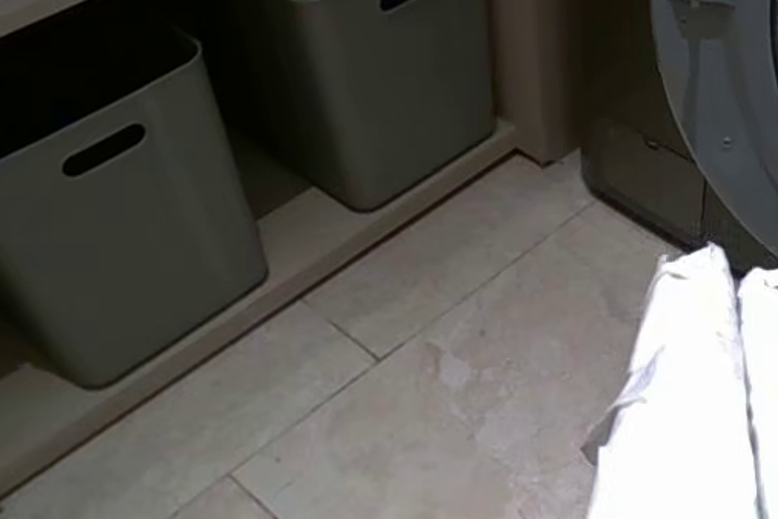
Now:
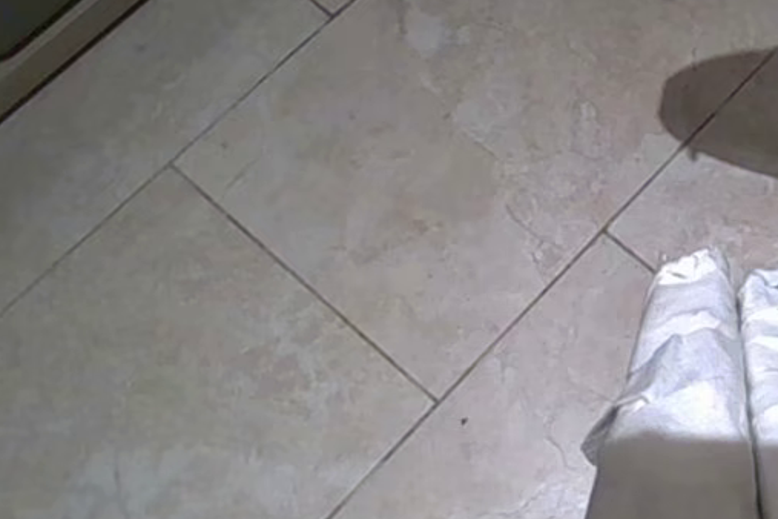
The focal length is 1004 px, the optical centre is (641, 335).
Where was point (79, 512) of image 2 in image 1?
out of view
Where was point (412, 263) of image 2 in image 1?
out of view
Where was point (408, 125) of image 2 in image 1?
[438, 443]
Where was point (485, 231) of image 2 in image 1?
out of view
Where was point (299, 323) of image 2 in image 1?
out of view
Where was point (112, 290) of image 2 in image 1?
out of view
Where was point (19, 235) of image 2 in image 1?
out of view
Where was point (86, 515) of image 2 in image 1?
out of view
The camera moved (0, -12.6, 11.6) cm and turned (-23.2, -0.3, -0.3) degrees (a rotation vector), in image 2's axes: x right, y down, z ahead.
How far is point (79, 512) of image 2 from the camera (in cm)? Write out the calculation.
In image 1: out of view, so can't triangulate
Depth by eye ≈ 81.2 cm
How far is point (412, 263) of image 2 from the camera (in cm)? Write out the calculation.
In image 1: out of view, so can't triangulate
Depth by eye ≈ 88.3 cm
